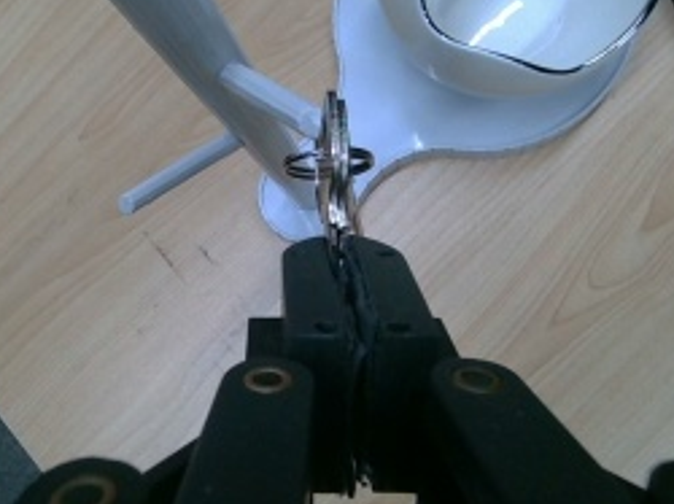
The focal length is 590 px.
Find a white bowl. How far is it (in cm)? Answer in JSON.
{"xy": [513, 4], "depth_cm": 32.8}
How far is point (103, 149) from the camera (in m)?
0.381
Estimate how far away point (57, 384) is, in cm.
36.6
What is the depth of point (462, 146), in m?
0.326
